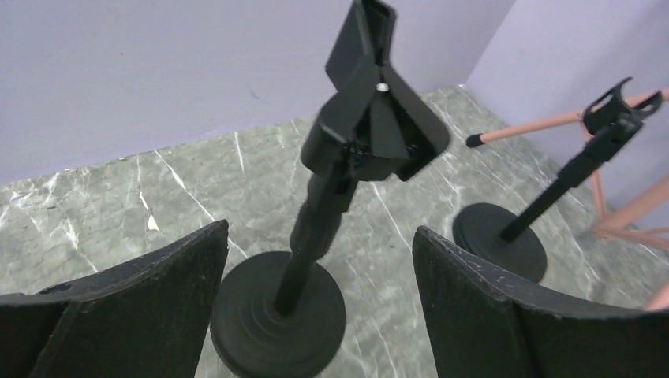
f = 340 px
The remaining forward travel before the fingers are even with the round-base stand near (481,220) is 14.9 cm.
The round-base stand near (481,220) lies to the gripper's right.
